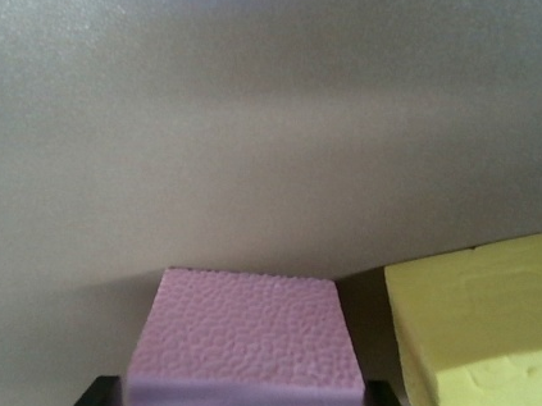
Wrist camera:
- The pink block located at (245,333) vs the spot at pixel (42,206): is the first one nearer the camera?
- Yes.
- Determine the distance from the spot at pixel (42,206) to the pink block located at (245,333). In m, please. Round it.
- Around 0.08 m.
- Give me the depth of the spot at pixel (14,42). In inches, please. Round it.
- Estimated at 6 in.
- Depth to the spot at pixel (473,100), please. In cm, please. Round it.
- Maybe 16 cm.
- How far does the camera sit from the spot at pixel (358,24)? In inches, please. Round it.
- Depth: 6 in.
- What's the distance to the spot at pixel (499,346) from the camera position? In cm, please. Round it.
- It's roughly 13 cm from the lens.
